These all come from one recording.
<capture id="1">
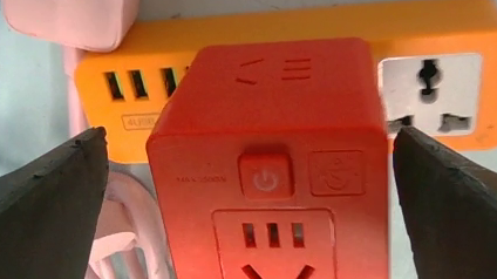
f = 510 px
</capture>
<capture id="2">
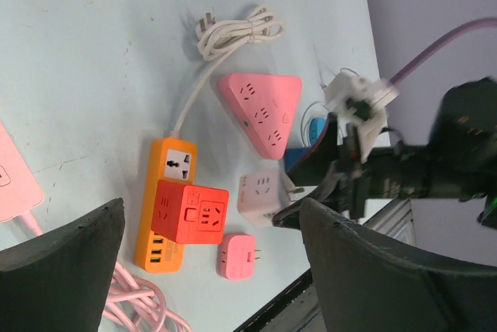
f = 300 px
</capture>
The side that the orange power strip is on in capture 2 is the left.
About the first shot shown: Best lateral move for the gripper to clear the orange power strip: right.
